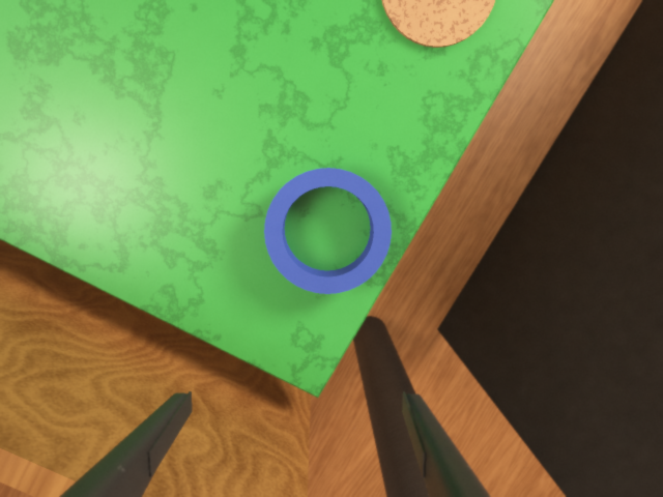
how far left right up down to get on pixel x=163, y=226
(in millimetres) Answer in JSON. Use signs: + is right and up. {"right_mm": -137, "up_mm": 27}
left shift needed to align gripper with pixel x=53, y=71? Answer in JSON. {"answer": true}
How much approach distance remains between the fingertips and the roll of tape at pixel x=327, y=276, in millimetres? Answer in JSON. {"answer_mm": 235}
Give me the range from the camera to pixel x=53, y=71. (in millimetres) Answer in JSON. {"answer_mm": 347}
to reach pixel x=420, y=121 do the jaws go right? Answer in JSON. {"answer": true}
How much left-right adjustment before the fingers are lined up with the roll of tape at pixel x=327, y=276, in millimetres? Answer in JSON. Use signs: + is right. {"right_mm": 7}
